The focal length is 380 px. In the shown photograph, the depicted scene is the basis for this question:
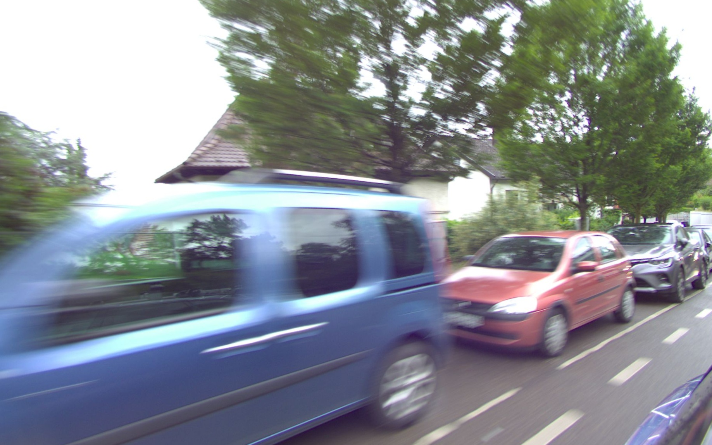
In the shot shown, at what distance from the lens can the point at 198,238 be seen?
6.82 feet

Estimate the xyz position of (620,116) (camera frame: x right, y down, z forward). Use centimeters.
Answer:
(694, -267, 1010)

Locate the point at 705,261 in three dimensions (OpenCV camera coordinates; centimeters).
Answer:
(821, 87, 907)

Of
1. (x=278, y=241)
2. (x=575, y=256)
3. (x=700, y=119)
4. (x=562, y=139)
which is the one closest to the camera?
(x=278, y=241)

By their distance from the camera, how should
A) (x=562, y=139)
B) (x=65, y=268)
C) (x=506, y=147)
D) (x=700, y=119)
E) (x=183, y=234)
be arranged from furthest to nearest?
(x=700, y=119), (x=506, y=147), (x=562, y=139), (x=183, y=234), (x=65, y=268)

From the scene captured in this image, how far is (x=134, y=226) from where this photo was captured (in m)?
1.83

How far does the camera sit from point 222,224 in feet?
6.81

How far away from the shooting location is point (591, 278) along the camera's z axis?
501 cm

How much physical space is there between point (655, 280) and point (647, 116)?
7.38 metres

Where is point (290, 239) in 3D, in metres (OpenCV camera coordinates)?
(-0.41, 0.10, 2.37)

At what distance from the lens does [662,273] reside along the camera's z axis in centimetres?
730

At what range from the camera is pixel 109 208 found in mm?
1852

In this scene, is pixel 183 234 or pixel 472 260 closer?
pixel 183 234

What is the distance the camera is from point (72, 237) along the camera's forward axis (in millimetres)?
1690

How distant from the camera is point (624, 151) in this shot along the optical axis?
13054 millimetres

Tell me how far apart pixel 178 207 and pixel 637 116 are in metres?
11.9

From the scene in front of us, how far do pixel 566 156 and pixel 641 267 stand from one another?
158 inches

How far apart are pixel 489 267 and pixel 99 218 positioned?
4.60m

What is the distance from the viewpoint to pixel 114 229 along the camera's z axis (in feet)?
5.86

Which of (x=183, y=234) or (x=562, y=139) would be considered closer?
(x=183, y=234)

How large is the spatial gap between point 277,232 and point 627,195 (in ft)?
70.9

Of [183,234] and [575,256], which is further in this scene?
[575,256]

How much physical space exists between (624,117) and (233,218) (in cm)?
1132
